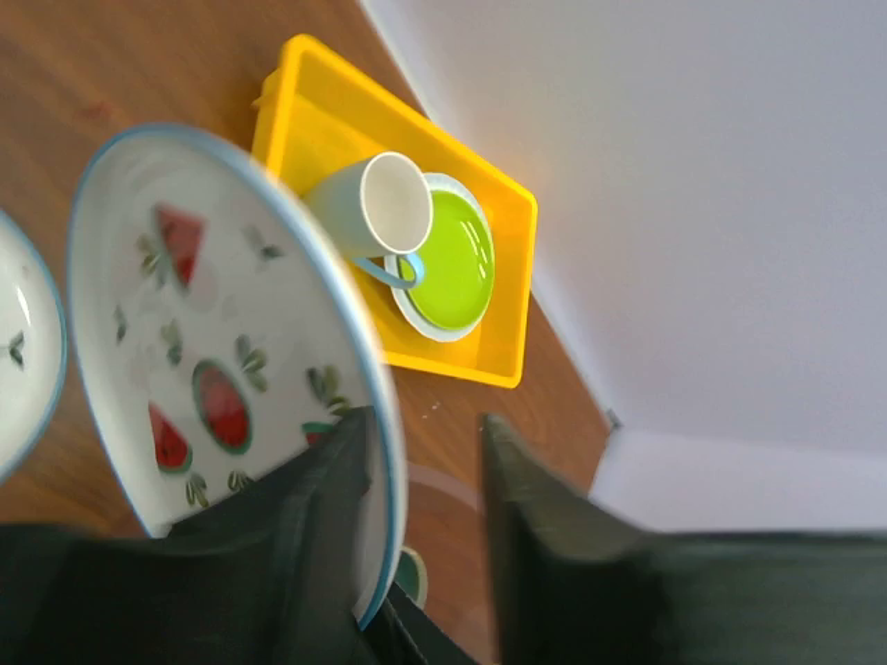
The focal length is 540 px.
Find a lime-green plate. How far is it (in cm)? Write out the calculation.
Position in the image: (451, 298)
Edge pixels: (444, 328), (465, 190)
Span in the image = √((465 − 444)² + (328 − 190)²) = 140 px
True span ≈ 15.9 cm
Distance from the camera = focal length × true span ÷ span in the image = 540 × 15.9 ÷ 140 = 61.3 cm
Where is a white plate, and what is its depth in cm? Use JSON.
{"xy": [223, 331], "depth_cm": 20.3}
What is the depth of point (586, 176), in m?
0.644
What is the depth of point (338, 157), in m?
0.523
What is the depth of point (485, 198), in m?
0.671
